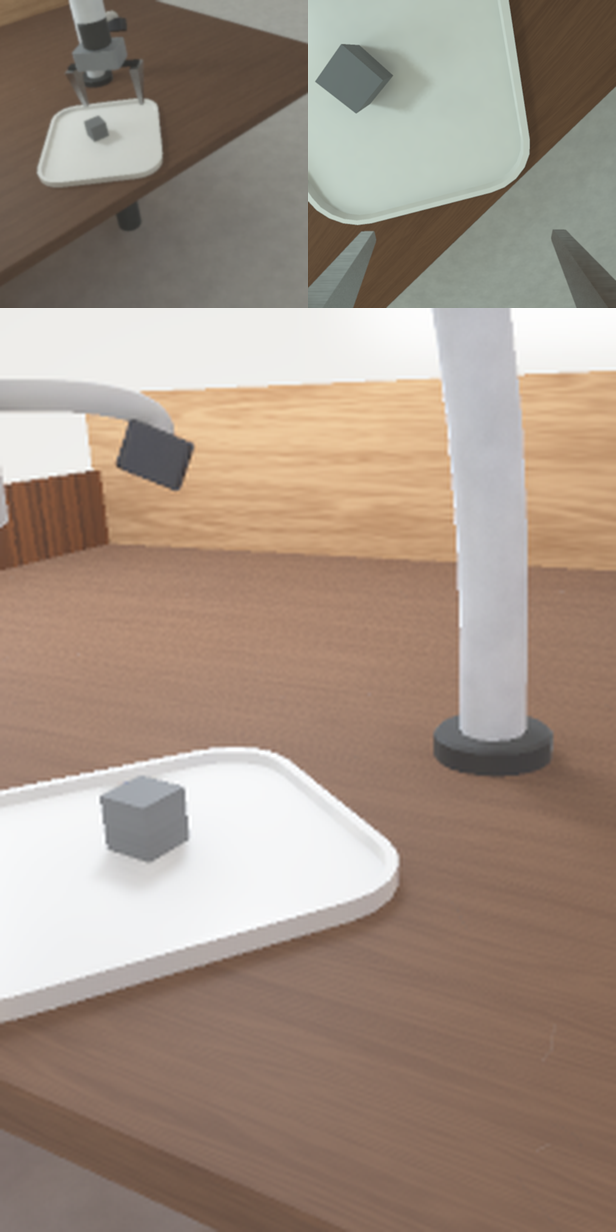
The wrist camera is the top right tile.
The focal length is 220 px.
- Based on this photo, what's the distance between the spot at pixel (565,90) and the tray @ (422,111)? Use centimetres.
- about 14.8 centimetres
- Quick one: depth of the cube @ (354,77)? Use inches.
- about 7.0 inches
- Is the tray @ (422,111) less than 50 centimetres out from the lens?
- yes
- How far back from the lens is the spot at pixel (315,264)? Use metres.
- about 0.315 metres
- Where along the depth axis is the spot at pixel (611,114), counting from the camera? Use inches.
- about 34.8 inches
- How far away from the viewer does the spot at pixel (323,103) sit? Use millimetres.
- about 221 millimetres
